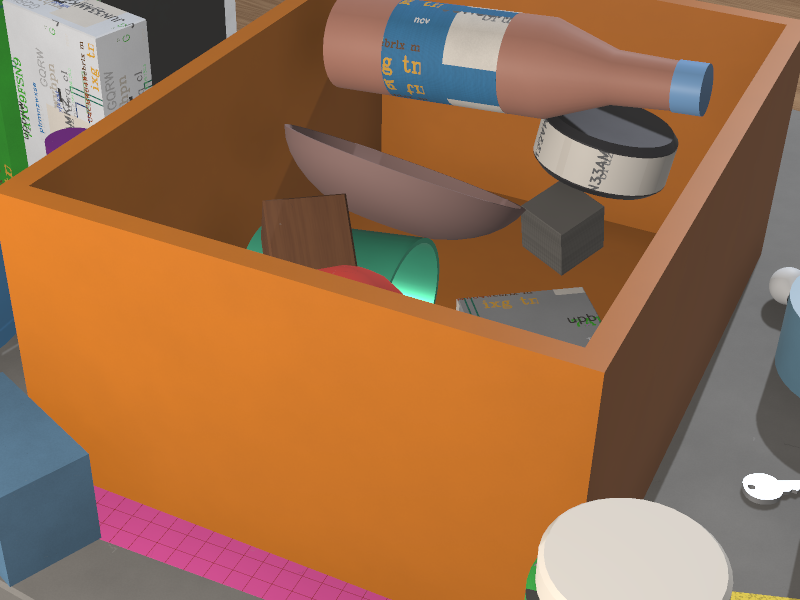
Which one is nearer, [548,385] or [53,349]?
[548,385]

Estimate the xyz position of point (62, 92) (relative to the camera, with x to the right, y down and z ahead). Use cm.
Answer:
(-21.0, -12.9, 80.5)

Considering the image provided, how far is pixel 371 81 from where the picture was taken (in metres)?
0.796

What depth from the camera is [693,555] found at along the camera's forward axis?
0.470 m

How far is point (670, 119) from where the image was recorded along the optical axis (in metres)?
0.860

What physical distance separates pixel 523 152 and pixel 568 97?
0.583ft

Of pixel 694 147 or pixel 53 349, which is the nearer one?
pixel 53 349

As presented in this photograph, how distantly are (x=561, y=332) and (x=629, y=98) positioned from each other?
0.460 feet

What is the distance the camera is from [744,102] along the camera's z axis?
0.701 meters

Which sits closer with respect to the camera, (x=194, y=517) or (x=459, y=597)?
(x=459, y=597)

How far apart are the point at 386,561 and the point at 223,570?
0.280ft

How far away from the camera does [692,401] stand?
758 mm

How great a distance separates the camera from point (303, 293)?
549 millimetres

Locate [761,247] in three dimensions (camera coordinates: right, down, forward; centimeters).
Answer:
(24.7, -3.6, 88.5)

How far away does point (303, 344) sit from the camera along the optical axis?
56.4cm

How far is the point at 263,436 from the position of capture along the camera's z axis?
0.607 metres

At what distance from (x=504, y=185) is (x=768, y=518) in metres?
0.352

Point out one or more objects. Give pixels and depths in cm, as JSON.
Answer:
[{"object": "key", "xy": [767, 488], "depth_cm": 69.3}, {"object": "can", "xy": [608, 151], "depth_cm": 76.0}]
